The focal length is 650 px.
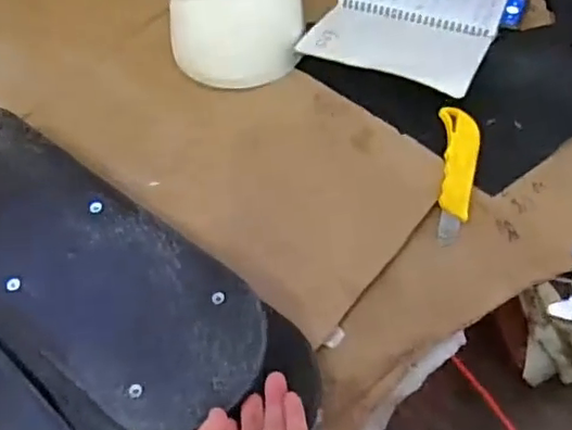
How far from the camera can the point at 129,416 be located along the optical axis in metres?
0.54

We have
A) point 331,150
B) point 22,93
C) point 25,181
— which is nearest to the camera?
point 25,181

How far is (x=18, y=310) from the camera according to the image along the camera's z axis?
0.59 meters

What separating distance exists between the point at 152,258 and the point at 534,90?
45.1cm

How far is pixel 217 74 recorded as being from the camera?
2.491 feet

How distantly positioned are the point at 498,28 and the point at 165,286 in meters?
0.50

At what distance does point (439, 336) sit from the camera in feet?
2.01

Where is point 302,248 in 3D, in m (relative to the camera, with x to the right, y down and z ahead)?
(0.017, 0.033, 0.656)

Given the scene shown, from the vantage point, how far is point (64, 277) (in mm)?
595

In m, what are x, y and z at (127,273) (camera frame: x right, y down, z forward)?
(-0.141, 0.051, 0.588)

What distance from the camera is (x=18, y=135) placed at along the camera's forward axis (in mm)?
682

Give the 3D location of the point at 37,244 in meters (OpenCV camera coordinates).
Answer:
(-0.229, 0.027, 0.610)

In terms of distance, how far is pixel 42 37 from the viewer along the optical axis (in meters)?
0.83

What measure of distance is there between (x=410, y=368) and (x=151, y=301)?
0.806ft

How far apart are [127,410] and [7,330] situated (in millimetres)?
140

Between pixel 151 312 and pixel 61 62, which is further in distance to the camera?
pixel 61 62

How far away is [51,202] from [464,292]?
407 millimetres

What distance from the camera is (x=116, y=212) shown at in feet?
2.04

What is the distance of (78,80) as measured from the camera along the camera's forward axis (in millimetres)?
793

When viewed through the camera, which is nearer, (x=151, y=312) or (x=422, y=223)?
(x=151, y=312)

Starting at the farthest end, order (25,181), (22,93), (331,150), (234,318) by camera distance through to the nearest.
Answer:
(22,93), (331,150), (25,181), (234,318)

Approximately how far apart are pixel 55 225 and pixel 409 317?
13.50 inches
